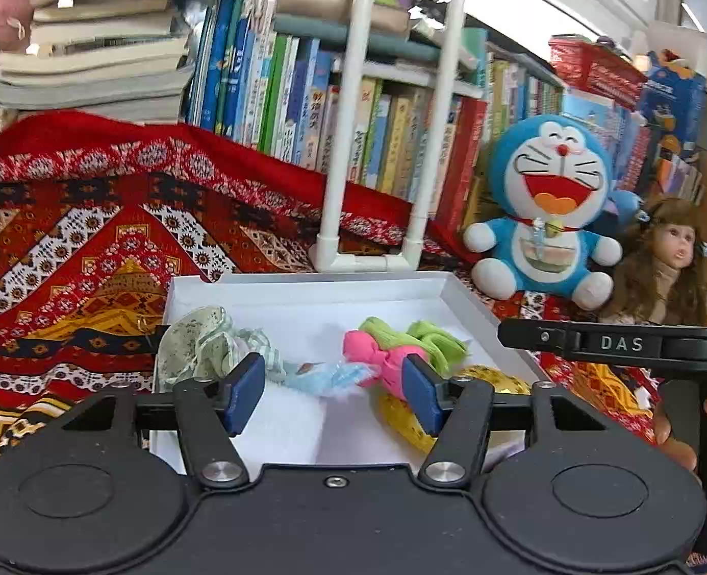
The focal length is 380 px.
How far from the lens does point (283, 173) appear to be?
378mm

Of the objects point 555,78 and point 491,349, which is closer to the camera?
point 491,349

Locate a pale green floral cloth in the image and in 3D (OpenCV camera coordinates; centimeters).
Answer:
(201, 345), at (-9.1, 3.6, 21.5)

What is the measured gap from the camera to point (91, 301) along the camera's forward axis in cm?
30.3

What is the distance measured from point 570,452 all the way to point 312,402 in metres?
0.176

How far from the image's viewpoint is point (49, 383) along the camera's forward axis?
20.8 cm

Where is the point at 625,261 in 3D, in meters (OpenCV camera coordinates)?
(0.363, -0.029, 0.412)

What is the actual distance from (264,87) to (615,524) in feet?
1.302

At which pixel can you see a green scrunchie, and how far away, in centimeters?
[433,338], 26.5 centimeters

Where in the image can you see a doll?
(665, 264)

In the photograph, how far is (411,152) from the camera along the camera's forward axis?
457 mm

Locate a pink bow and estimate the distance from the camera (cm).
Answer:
(379, 358), 24.9 cm

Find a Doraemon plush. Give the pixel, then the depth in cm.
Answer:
(550, 213), 41.9 cm

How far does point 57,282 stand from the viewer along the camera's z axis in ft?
0.939

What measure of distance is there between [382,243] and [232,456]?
1.369 feet

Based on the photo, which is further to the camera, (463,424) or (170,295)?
(170,295)

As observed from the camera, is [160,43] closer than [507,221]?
Yes

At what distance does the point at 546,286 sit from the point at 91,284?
20.70 inches

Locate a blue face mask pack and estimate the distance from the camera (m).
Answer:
(326, 379), 0.226 m

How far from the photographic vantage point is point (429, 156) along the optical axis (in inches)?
16.27

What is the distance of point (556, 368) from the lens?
35.6cm

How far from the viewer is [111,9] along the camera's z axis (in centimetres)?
22.5

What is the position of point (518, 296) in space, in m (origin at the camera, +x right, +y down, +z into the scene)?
(0.216, 0.014, 0.468)
